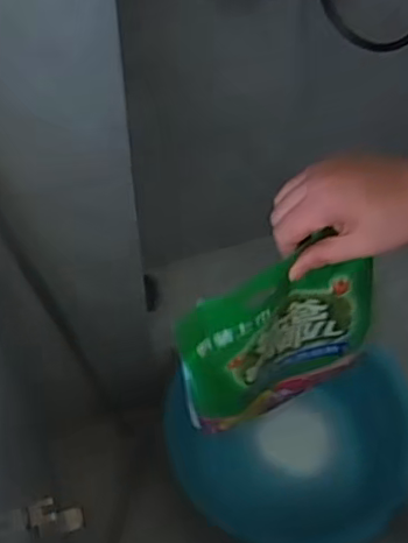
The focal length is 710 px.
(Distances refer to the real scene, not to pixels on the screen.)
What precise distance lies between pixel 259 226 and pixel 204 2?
0.655m

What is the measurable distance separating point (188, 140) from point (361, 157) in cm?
96.0

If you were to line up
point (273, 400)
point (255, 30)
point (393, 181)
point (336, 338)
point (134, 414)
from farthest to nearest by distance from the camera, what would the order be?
point (134, 414)
point (255, 30)
point (273, 400)
point (336, 338)
point (393, 181)

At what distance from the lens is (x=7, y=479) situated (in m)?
1.319

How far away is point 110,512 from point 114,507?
1.2 centimetres

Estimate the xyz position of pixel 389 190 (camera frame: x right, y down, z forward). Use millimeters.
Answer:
(125, -55, 480)

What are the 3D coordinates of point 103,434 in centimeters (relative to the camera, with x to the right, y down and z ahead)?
(-20.1, 32.1, 142.2)

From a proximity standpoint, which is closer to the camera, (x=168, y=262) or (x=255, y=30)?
(x=255, y=30)

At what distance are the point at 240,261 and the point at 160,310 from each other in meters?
0.248

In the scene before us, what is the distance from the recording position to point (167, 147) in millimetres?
1418

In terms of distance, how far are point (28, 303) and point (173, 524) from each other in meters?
0.594

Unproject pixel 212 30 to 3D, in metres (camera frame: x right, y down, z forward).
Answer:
(0.016, -0.423, 1.220)

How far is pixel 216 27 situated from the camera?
121.5cm

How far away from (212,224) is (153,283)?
0.646 ft

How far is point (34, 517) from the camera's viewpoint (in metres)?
0.900

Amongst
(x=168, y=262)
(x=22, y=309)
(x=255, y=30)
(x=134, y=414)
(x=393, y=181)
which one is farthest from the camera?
(x=168, y=262)

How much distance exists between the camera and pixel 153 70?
1.245m

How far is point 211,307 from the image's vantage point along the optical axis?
0.513 metres

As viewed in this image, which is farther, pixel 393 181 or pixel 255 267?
pixel 255 267

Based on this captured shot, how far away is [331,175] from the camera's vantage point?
0.483 metres

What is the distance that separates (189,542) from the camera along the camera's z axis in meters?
1.385

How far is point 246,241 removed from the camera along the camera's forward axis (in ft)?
5.737

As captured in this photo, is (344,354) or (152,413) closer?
(344,354)
